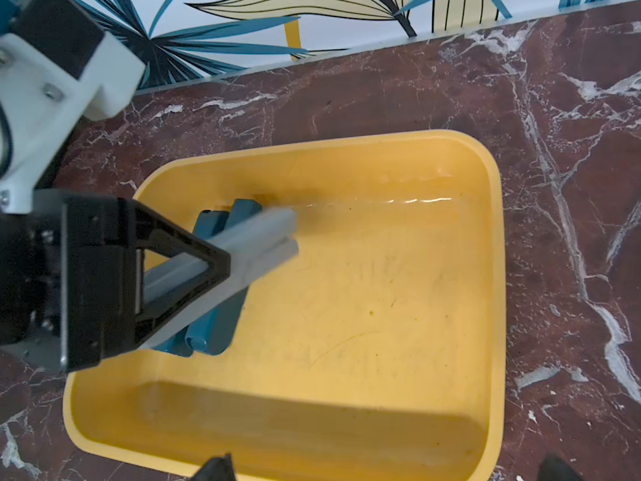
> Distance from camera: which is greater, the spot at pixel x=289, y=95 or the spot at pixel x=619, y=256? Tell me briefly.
the spot at pixel x=289, y=95
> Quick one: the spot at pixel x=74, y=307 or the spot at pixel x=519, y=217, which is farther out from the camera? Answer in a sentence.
That's the spot at pixel x=519, y=217.
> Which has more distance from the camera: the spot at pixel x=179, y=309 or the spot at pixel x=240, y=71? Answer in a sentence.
The spot at pixel x=240, y=71, it's more distant.
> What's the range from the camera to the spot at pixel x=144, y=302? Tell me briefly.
0.21 m from the camera.
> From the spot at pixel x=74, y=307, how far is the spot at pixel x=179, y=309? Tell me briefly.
~0.06 m
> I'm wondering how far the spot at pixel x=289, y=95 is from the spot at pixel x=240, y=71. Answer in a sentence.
My estimate is 0.11 m.
